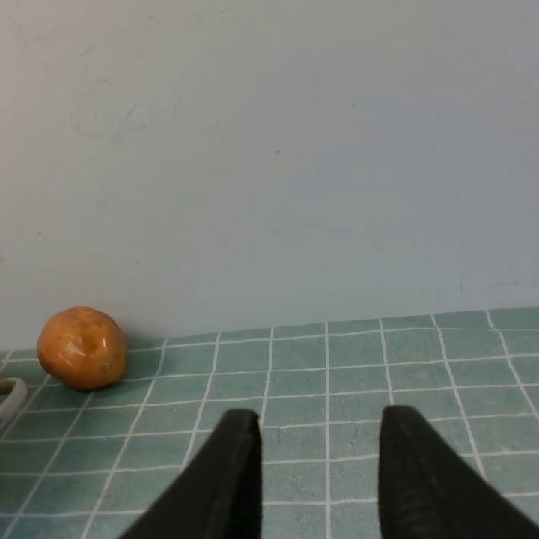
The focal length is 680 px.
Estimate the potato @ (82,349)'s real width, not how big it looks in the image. roughly 72 mm
